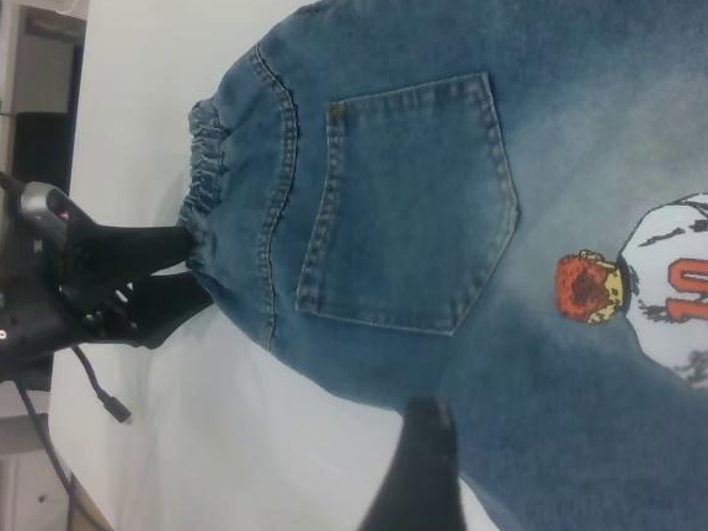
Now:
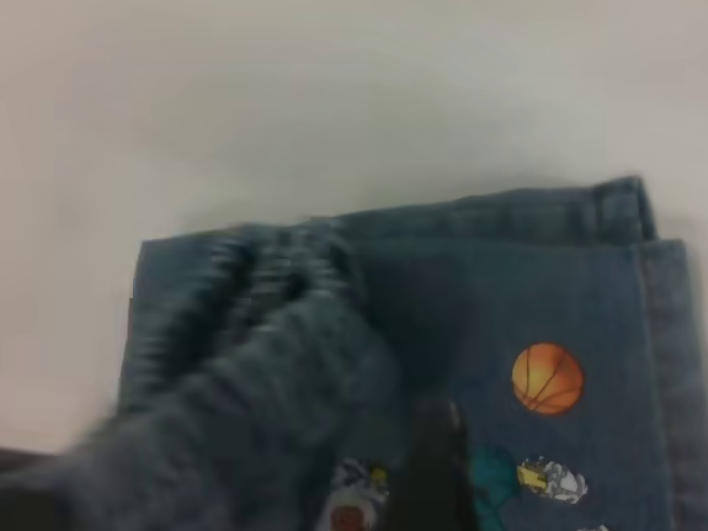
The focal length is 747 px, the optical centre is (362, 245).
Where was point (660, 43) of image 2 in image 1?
out of view
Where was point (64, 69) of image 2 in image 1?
out of view
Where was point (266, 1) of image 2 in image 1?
out of view
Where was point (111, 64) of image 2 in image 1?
out of view
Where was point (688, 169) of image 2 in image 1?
out of view
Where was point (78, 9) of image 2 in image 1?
out of view
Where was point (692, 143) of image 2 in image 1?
out of view
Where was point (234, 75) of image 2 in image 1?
out of view
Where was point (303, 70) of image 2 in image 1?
out of view
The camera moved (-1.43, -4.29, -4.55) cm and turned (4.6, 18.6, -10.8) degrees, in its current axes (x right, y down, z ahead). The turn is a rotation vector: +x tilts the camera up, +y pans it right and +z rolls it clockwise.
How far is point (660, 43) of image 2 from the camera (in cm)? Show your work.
Match in image 1: out of view, so can't triangulate
Estimated depth ~ 31.4 cm
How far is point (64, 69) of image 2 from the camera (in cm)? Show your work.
Match in image 1: out of view, so can't triangulate
Estimated depth ~ 50.9 cm
